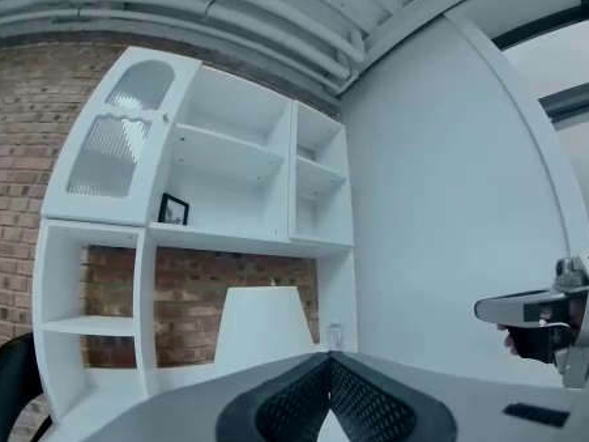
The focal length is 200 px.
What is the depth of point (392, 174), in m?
1.005
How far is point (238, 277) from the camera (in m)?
0.782
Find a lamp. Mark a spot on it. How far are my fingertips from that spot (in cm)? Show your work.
Where the fingertips would meet: at (335, 340), depth ~ 11.0 cm
Lamp: at (261, 326), depth ~ 32.9 cm
Ahead = object depth - fingertip depth = 32.9 - 11.0 = 21.9 cm
Right of the fingertips ~ -11.4 cm
Down from the fingertips ~ 8.2 cm
Total distance = sqrt(ahead**2 + right**2 + down**2) = sqrt(21.9**2 + (-11.4)**2 + 8.2**2) = 26.0 cm
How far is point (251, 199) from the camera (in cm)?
80.6
